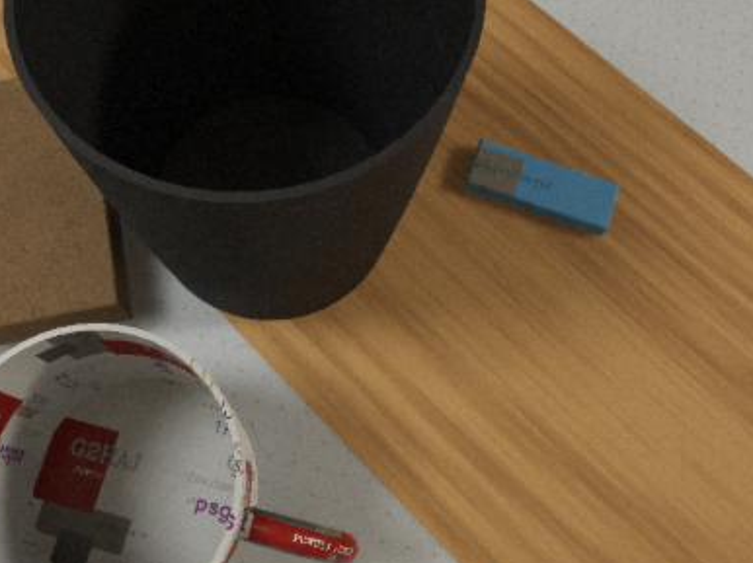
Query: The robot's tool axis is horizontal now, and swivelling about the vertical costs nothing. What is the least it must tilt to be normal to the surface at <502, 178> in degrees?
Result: 90
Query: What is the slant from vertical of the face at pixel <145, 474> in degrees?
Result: 90
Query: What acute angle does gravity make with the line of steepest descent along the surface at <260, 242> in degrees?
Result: 2
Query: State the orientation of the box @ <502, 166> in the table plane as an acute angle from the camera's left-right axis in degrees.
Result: 20
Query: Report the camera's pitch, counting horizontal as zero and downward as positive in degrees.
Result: 73
